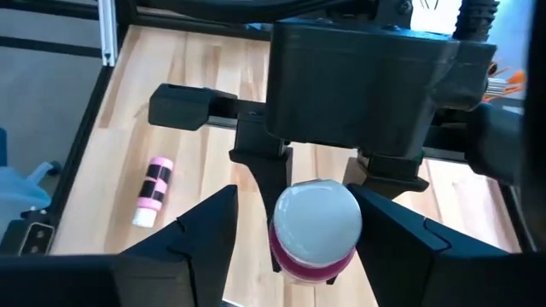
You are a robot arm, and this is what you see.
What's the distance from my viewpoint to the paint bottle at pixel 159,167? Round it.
40 cm.
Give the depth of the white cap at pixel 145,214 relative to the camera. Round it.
38 cm.
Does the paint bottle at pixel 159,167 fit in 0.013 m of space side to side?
No.
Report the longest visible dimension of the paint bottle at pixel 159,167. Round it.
10 cm.
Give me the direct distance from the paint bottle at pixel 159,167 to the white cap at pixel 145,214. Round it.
7 cm.
